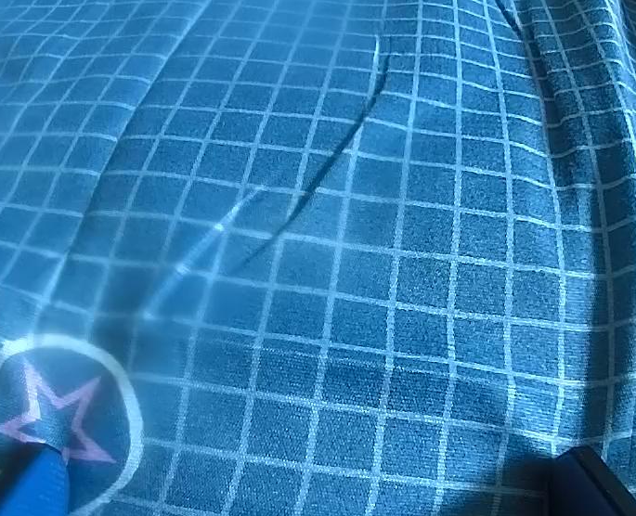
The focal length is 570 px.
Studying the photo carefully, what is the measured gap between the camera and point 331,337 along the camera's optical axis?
0.405ft

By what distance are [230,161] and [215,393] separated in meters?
0.07

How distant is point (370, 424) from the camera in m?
0.11

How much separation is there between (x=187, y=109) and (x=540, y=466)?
0.447 feet

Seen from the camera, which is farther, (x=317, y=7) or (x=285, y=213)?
(x=317, y=7)

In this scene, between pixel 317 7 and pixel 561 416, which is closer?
pixel 561 416

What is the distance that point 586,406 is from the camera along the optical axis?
116 millimetres

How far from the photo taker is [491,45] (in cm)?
18.8

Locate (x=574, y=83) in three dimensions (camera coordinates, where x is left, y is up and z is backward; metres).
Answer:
(-0.086, 0.059, -0.173)

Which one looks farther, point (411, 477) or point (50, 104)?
point (50, 104)

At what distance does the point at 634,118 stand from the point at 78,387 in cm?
17.9

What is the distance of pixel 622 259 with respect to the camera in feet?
0.44

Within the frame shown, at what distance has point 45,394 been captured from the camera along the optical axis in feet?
0.38

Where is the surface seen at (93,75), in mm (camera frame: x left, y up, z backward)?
(75, 63, -178)

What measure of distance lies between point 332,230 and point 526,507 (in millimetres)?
78

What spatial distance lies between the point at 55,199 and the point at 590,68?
0.18 m

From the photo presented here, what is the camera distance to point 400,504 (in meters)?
0.10

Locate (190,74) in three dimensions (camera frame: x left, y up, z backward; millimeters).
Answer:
(41, 60, -176)

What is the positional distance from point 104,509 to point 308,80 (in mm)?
134

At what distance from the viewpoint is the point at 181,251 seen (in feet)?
0.45

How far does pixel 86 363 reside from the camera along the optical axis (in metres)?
0.12
